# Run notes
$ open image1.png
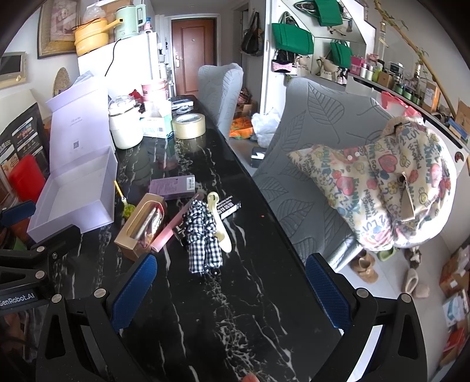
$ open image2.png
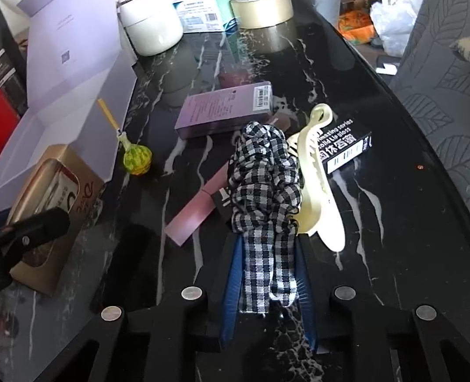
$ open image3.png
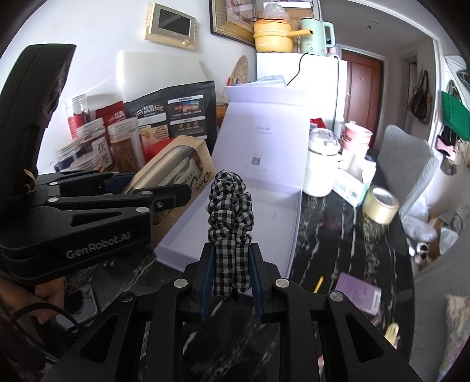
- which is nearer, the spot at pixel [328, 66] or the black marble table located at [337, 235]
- the black marble table located at [337, 235]
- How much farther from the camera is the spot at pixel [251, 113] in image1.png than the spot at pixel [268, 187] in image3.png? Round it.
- 1.72 m
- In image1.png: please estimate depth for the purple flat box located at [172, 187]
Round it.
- approximately 0.33 m
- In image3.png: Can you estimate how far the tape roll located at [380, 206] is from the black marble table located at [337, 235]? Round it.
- approximately 0.15 m
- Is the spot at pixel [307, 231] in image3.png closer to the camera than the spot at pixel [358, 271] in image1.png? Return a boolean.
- true
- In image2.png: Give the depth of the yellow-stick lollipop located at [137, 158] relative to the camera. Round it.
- approximately 0.22 m
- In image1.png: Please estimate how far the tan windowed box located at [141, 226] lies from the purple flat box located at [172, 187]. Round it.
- approximately 0.11 m
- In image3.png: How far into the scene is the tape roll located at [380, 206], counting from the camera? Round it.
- approximately 0.32 m
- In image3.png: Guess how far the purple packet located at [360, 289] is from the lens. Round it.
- approximately 0.21 m
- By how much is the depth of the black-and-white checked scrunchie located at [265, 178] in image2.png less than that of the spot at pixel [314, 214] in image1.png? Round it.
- 0.27 m
